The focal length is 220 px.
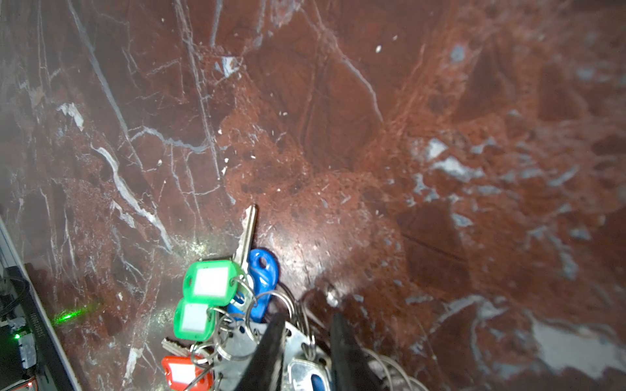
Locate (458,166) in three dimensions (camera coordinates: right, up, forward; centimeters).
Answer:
(5.4, 1.0, 7.8)

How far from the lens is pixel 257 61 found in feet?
0.364

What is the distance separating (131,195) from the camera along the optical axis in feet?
0.554

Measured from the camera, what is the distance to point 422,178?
83 millimetres

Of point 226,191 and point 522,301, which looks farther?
point 226,191

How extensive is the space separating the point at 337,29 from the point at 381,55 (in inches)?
0.89

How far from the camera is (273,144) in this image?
110 mm

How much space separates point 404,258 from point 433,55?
0.233 ft

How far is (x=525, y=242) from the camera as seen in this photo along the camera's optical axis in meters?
0.071

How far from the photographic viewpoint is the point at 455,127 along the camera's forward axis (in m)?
0.077

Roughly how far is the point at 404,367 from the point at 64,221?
1.047ft

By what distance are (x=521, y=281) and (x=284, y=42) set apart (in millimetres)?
128

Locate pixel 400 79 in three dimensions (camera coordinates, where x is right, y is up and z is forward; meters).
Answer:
(0.036, 0.042, 0.084)

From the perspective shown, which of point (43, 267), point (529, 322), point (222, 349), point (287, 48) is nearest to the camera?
point (529, 322)

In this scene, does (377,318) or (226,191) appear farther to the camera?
(226,191)

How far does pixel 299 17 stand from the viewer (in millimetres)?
100

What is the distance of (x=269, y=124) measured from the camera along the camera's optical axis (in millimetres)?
111
